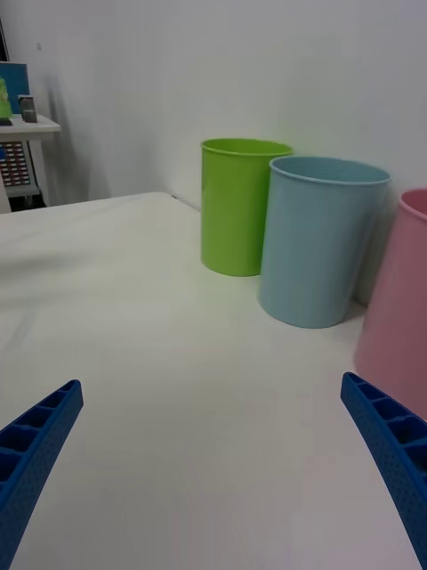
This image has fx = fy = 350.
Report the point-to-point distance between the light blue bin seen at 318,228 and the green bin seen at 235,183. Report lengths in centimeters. 18
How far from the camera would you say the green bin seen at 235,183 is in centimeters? 57
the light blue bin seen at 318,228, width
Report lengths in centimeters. 14
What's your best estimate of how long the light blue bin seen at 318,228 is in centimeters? 26
